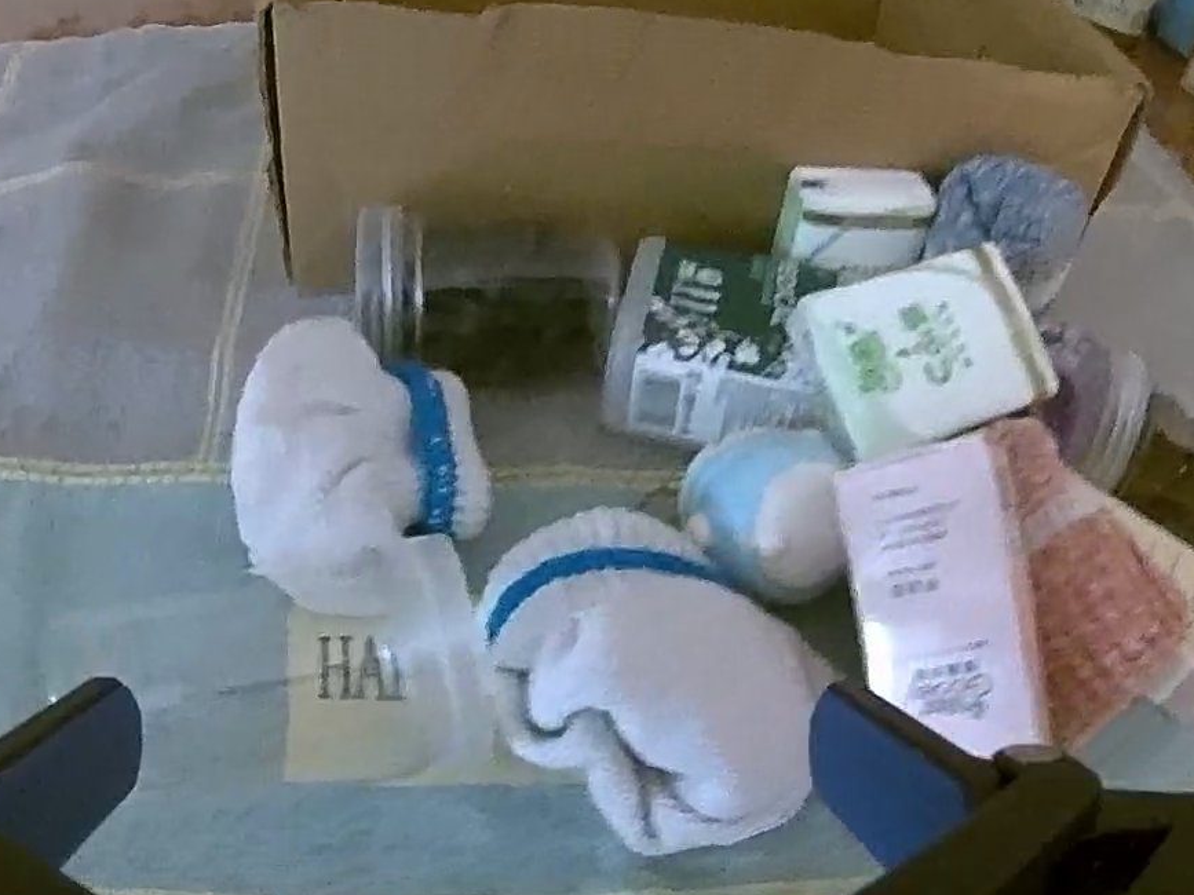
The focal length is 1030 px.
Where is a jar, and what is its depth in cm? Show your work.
Location: (507, 300)
Edge pixels: (355, 284), (611, 320)
Apparent size = sqrt((611 - 355)**2 + (320 - 284)**2) = 259 px
True size ~ 7.4 cm
Distance = focal length * true size / apparent size = 1030 * 7.4 / 259 = 29.4 cm
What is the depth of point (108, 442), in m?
0.292
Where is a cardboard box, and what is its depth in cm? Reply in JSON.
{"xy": [584, 33], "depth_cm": 26.4}
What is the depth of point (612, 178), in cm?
30.3
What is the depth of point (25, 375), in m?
0.306
